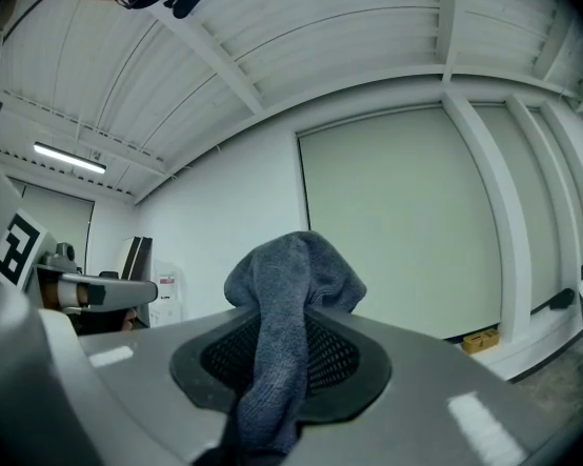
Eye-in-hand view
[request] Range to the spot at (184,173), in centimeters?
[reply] 195.1 centimeters.
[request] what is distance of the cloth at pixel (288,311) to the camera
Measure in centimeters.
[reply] 9.5 centimeters.
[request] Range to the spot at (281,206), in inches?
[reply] 48.5 inches.
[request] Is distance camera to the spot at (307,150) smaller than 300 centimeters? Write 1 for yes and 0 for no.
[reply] 1
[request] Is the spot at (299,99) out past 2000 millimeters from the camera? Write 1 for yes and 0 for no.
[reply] 0
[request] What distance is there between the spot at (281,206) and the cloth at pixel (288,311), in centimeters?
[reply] 116.8 centimeters.
